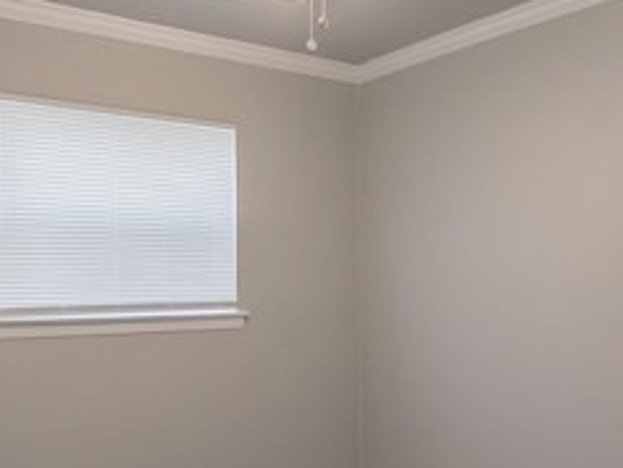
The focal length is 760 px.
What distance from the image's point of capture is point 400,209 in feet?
12.5

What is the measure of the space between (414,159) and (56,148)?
66.3 inches

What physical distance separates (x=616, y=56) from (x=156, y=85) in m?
1.85

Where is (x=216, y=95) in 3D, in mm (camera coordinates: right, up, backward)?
(-453, 629, -3547)

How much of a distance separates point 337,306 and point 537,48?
1532 millimetres

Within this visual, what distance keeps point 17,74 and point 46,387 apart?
1252 millimetres

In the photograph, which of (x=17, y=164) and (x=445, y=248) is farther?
(x=445, y=248)

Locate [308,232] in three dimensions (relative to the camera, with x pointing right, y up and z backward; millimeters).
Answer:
(-28, -5, -3850)

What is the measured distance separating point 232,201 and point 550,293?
4.81 feet

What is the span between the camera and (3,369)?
2.84 meters

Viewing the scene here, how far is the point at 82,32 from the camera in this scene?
314cm

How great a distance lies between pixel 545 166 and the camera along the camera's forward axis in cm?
320

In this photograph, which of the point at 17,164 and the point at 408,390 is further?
the point at 408,390

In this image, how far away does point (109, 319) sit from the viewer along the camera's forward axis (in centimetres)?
312

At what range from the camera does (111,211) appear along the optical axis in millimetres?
3207

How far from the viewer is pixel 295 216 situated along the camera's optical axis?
3806mm

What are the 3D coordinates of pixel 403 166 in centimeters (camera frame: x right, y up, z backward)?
(43, 31, -380)

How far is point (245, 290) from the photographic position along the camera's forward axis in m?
3.58

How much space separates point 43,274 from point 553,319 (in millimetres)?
2075

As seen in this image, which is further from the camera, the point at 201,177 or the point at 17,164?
the point at 201,177

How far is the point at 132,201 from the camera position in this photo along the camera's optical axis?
3.27 metres
